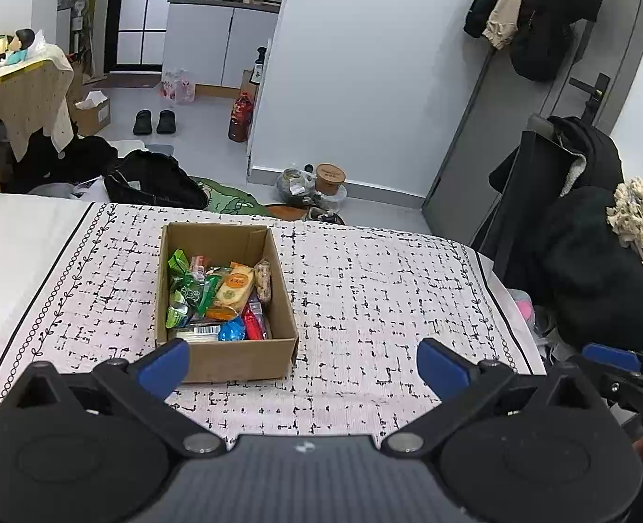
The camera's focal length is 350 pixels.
Q1. Estimate depth: point <162, 45>.
Options: 2.407 m | 10.420 m | 5.008 m
A1. 2.407 m

Q2. What's the camera's distance to point <517, 257>?
Options: 1.329 m | 0.615 m | 2.870 m
A2. 0.615 m

Q3. Report the depth value at point <51, 344>.
Options: 0.705 m | 0.090 m | 0.355 m | 0.179 m
A3. 0.355 m

Q4. Estimate depth: point <137, 161>.
Options: 0.730 m | 1.119 m
A4. 1.119 m

Q5. does point <173, 96> exceed 3 m in distance from the camera
Options: Yes | No
A5. No

Q6. Depth reading at point <558, 47>?
Options: 0.828 m | 3.139 m | 1.613 m | 0.426 m
A6. 0.828 m

Q7. How far does point <123, 92> lie from the point of view of this shot?
Options: 2.177 m | 1.090 m | 4.351 m
A7. 2.177 m

